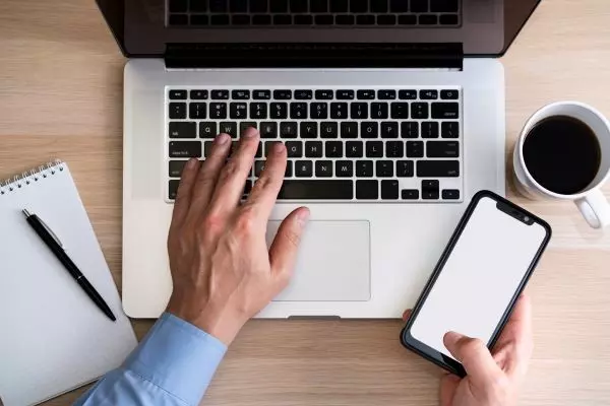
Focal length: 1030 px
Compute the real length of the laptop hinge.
273 millimetres

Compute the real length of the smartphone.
162 millimetres

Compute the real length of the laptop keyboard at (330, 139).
271 millimetres

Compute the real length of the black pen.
131 millimetres

